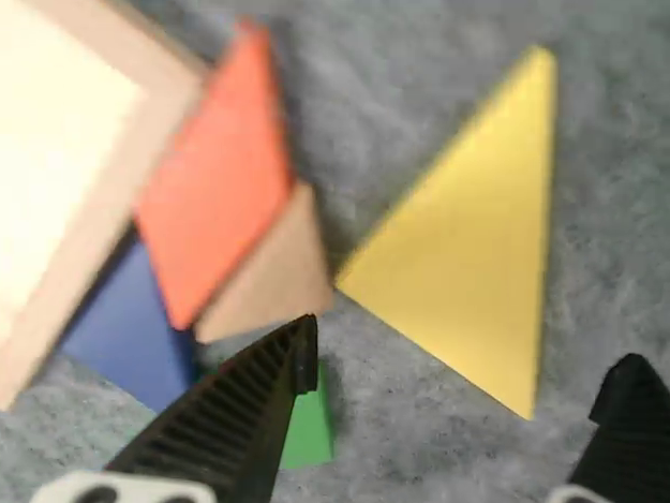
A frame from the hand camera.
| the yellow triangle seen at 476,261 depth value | 12 cm |
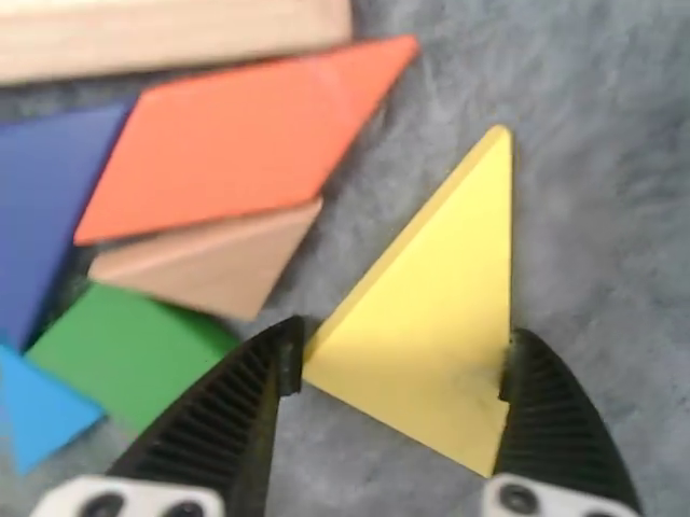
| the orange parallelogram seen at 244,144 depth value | 9 cm |
